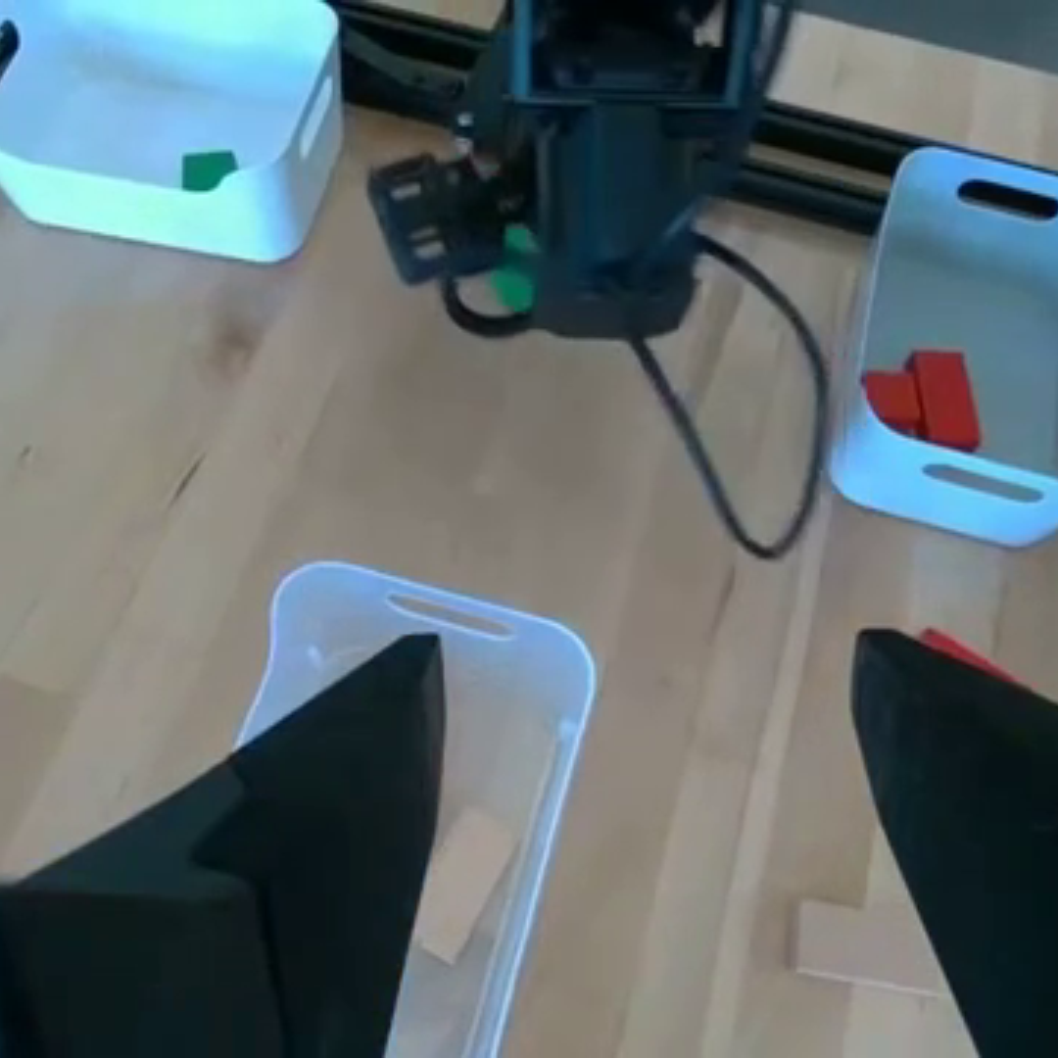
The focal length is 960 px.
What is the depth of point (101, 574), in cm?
48.1
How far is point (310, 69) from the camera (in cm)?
57.7
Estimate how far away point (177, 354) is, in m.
0.540
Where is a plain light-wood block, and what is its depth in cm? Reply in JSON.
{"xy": [474, 853], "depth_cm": 41.9}
